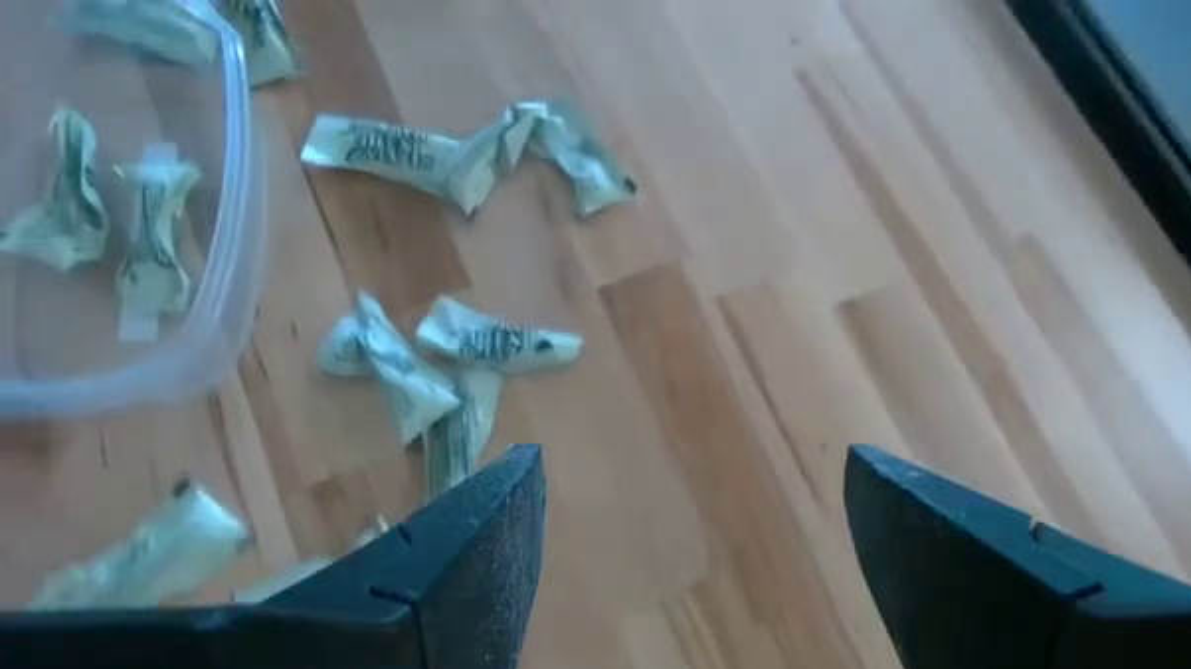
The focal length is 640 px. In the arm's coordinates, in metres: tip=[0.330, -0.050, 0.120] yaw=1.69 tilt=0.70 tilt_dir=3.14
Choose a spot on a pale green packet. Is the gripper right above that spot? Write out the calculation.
Pale green packet: at (54, 234)
Where the gripper would land: (632, 527)
Gap right in the image ≈ -0.212 m
Gap up in the image ≈ 0.098 m
Image right, in the arm's axes = (cos(yaw), sin(yaw)) = (cos(1.69), sin(1.69)) = (-0.119, 0.993)
Image up, in the arm's axes = (-sin(yaw), cos(yaw)) = (-0.993, -0.119)
Move = gap right * image right + gap up * image up = -0.212 * (-0.119, 0.993) + 0.098 * (-0.993, -0.119) = (-0.072, -0.222) m
New position = tip + move = (0.330, -0.050) + (-0.072, -0.222) = (0.258, -0.272) m
Length of the move = sqrt((-0.072)^2 + (-0.222)^2) = 0.233 m
Lined up (within 0.02 m)? 0.233 >= 0.02, so no
